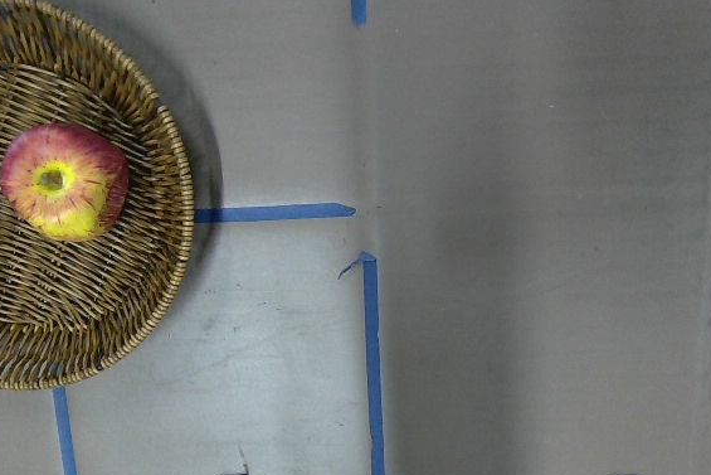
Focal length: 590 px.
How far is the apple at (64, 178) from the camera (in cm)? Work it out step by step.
Real span ≈ 6.8 cm
Edge pixels: (39, 230), (89, 129)
Span in pixels = √((89 - 39)² + (230 - 129)²) = 113 px
Depth = focal length · real span / span in pixels = 590 · 6.8 / 113 = 35.5 cm
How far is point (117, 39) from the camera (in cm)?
38.5
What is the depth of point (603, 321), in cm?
42.2
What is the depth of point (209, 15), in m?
0.38
